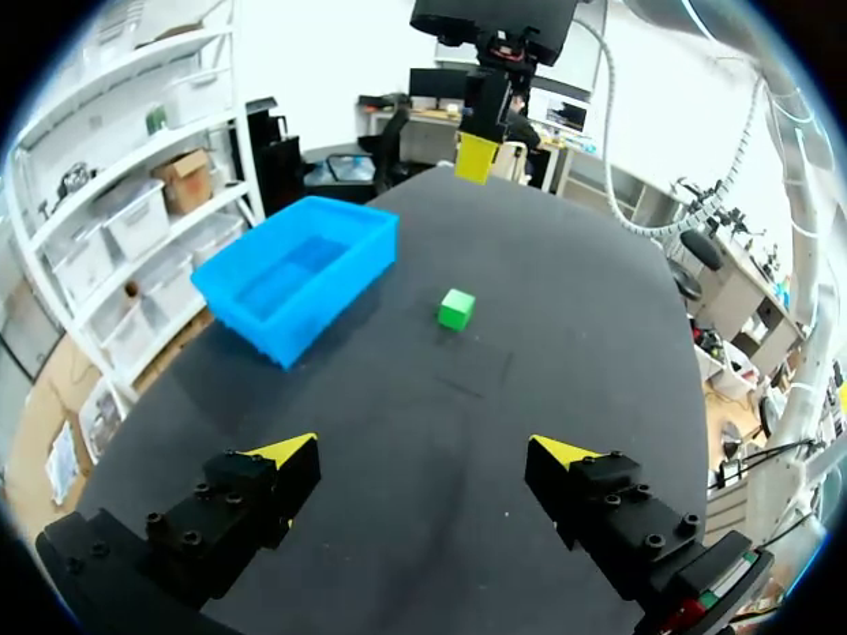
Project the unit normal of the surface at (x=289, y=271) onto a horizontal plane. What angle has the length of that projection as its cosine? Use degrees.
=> 87
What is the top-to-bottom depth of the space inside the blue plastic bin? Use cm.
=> 6.8
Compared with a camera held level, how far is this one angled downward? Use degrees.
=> 46
